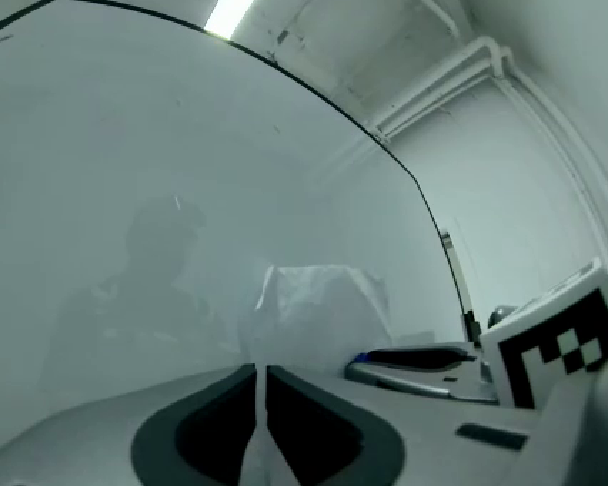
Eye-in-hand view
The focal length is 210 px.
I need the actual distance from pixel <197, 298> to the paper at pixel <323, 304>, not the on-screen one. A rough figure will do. I'd say 114mm.
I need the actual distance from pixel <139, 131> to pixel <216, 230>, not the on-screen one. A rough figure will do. I'd say 104mm.
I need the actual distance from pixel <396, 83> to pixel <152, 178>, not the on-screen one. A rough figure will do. I'd say 2900mm.
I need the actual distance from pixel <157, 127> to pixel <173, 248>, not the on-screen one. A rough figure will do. I'd say 111mm.
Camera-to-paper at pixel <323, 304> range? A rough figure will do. It's about 193mm away.
